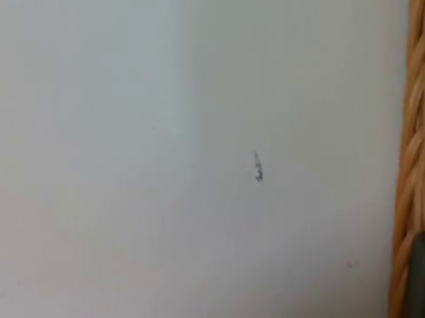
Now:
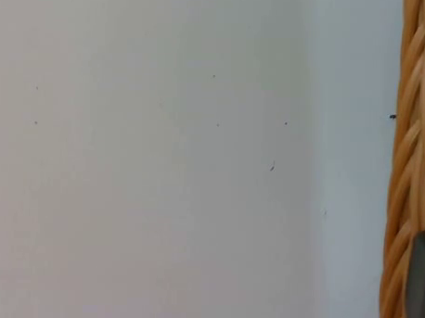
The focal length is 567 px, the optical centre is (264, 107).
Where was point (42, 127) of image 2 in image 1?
out of view
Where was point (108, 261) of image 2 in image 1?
out of view
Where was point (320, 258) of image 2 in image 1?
out of view
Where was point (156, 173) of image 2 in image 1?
out of view
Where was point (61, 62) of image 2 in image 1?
out of view
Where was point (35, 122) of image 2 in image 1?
out of view
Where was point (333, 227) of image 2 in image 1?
out of view
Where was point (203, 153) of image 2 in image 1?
out of view
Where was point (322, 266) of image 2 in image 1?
out of view
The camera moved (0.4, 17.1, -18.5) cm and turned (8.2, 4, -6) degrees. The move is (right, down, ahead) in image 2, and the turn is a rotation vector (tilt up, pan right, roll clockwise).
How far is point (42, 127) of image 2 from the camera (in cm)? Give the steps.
In image 1: out of view, so can't triangulate
Depth ≈ 26.0 cm
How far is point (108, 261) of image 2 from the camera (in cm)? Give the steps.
In image 1: out of view, so can't triangulate
Depth ≈ 27.2 cm
